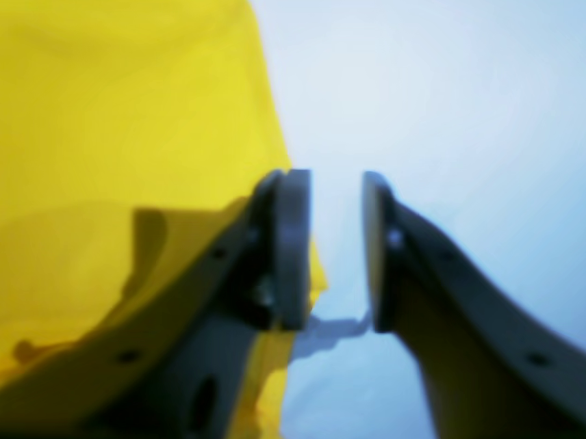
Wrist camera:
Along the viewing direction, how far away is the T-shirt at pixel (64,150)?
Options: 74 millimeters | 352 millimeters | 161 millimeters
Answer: 161 millimeters
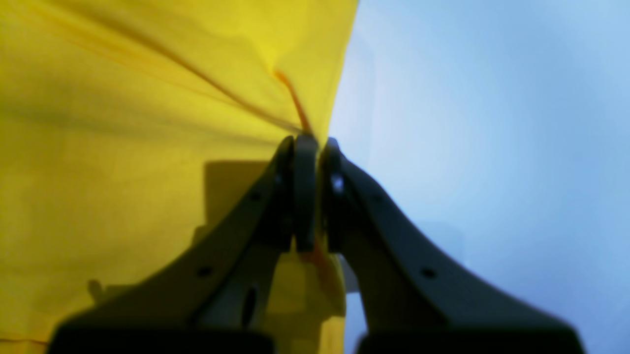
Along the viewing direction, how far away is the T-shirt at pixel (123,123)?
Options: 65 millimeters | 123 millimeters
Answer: 123 millimeters
